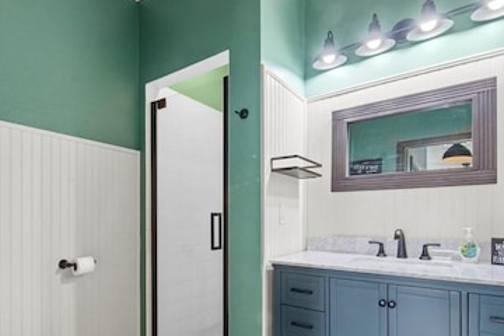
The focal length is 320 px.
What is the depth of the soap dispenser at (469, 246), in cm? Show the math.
Edge pixels: (472, 228), (464, 260)
Physical size ≈ 17.7 cm
Size in pixels = √((472 - 464)² + (260 - 228)²) = 33 px
Distance = focal length × physical size / size in pixels = 320 × 17.7 / 33 = 171.6 cm
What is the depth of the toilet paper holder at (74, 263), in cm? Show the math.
Edge pixels: (57, 264), (96, 264)
Physical size ≈ 23.8 cm
Size in pixels = 96 - 57 = 39 px
Distance = focal length × physical size / size in pixels = 320 × 23.8 / 39 = 195.3 cm
